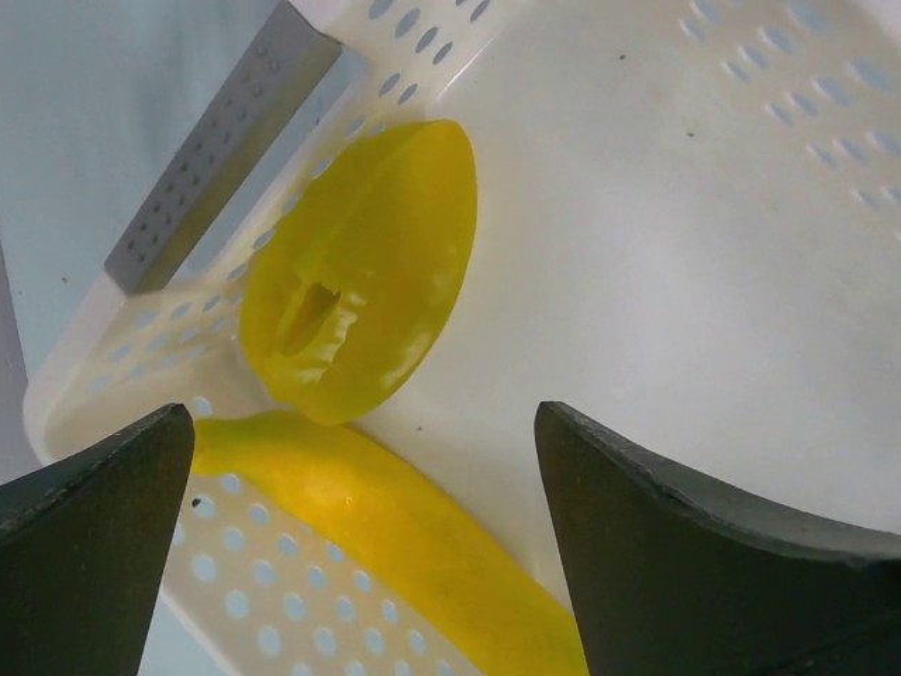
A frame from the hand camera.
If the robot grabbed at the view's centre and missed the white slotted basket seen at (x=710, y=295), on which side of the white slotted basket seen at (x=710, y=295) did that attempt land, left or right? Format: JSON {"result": "left"}
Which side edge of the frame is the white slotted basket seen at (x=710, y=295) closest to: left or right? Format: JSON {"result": "right"}
